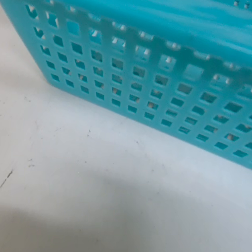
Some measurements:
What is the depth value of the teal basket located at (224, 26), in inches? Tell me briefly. Seen from the camera, the teal basket located at (224, 26) lies at a depth of 3.0in.
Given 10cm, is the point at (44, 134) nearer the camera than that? No.
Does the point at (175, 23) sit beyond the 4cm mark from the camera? Yes.
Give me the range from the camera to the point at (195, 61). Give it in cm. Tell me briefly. The z-distance from the camera to the point at (195, 61) is 10.6cm.
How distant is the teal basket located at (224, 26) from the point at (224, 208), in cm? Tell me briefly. The Euclidean distance from the point at (224, 208) to the teal basket located at (224, 26) measures 11.5cm.
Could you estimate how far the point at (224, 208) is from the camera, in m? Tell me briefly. The distance between the lens and the point at (224, 208) is 0.162m.
